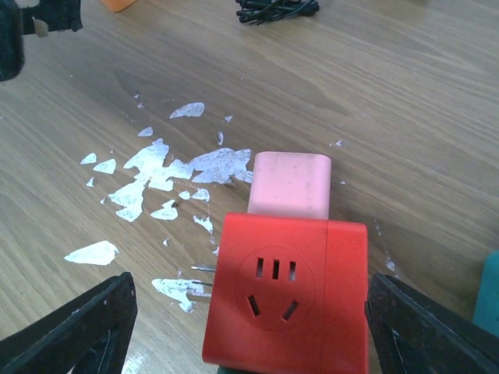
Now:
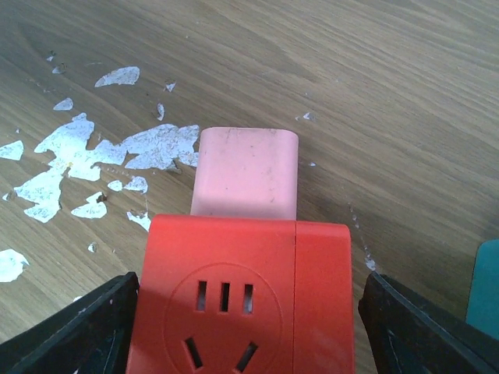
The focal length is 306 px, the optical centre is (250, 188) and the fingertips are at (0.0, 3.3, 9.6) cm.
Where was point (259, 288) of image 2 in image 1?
[300, 265]
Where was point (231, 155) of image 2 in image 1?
[279, 173]
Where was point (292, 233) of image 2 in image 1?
[325, 228]
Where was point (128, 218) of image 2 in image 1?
[194, 220]
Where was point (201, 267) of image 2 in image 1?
[259, 248]
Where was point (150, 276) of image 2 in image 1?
[224, 253]
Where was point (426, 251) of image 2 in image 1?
[440, 257]
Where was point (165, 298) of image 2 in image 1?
[235, 268]
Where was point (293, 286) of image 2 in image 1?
[324, 264]
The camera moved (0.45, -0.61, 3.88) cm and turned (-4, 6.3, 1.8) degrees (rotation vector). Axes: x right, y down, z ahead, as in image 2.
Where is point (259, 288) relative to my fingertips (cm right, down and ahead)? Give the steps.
Same point in image 1: (300, 265)
Lens distortion: small
Without the rotation = (300, 265) rotated by (4, -6.3, -1.8) degrees = (267, 241)
Disparity in y = 241 - 288 = -47 px
Pixels from centre = 241 - 188 = 53 px
Depth = (focal length * move down - pixels from centre * move ahead) / disparity = (306 * (-0.61) - 53 * 3.88) / (-47) = (-186.66 - 205.64) / (-47) = -392.3 / (-47) = 8.3 cm
Right of the camera = (x - centre x) * depth / focal length = (259 - 250) * 8.3 / 306 = 0.2 cm
Down from the camera = (y - centre y) * depth / focal length = (288 - 188) * 8.3 / 306 = 2.7 cm
Offset = (right, down, depth) - fingertips = (0.2, 2.7, 8.3) - (0.0, 3.3, 9.6) = (0.2, -0.6, -1.3) cm
Between the fingers? maybe
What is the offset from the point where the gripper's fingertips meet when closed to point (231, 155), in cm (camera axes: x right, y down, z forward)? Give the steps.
Same point in image 1: (279, 173)
Lens distortion: small
Without the rotation = (279, 173) rotated by (4, -6.3, -1.8) degrees = (245, 151)
Disparity in x = 245 - 231 = 14 px
Pixels from centre = 245 - 250 = -5 px
Depth = (focal length * move right - pixels from centre * move ahead) / disparity = (306 * 0.45 - (-5) * 3.88) / 14 = (137.7 - (-19.4)) / 14 = 157.1 / 14 = 11.2 cm
Right of the camera = (x - centre x) * depth / focal length = (231 - 250) * 11.2 / 306 = -0.7 cm
Down from the camera = (y - centre y) * depth / focal length = (155 - 188) * 11.2 / 306 = -1.2 cm
Offset = (right, down, depth) - fingertips = (-0.7, -1.2, 11.2) - (0.0, 3.3, 9.6) = (-0.7, -4.5, 1.6) cm
Between the fingers? no
